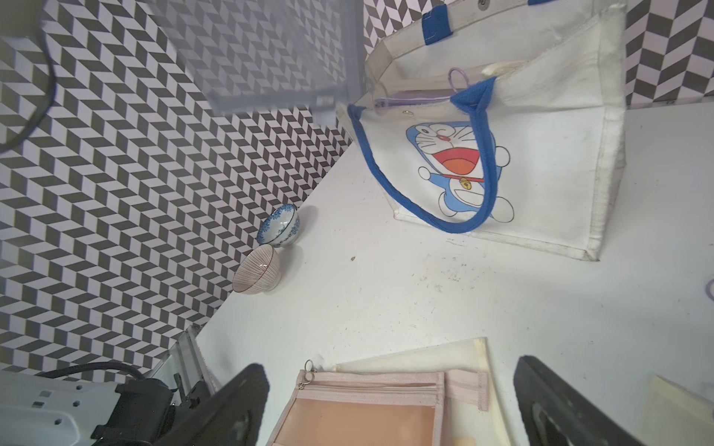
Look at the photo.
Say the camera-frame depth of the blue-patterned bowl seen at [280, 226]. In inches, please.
24.4 inches

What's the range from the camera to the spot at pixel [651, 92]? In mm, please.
379 millimeters

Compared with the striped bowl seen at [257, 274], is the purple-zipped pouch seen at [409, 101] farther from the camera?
no

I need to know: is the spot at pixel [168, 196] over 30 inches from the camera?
no

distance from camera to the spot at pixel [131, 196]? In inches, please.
19.2 inches

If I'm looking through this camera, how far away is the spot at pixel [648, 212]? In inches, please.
11.6 inches

